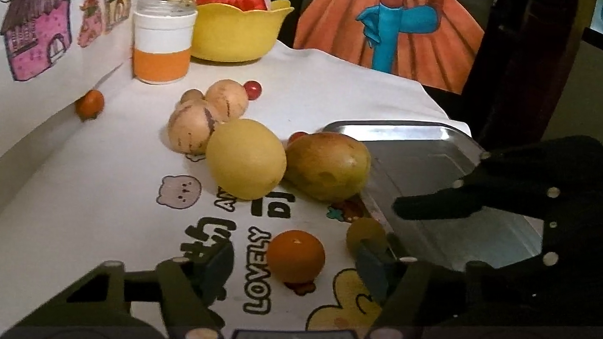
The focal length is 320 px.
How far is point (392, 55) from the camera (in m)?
0.86
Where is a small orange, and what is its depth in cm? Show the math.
Pixel: (296, 256)
Opposite edges: (267, 249), (321, 271)
Span in pixels = √((321 - 267)² + (271 - 249)²) = 58 px
Actual span ≈ 3.3 cm
Depth = focal length × actual span / span in pixels = 320 × 3.3 / 58 = 18.2 cm
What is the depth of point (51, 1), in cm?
16.1
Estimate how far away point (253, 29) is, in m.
0.42
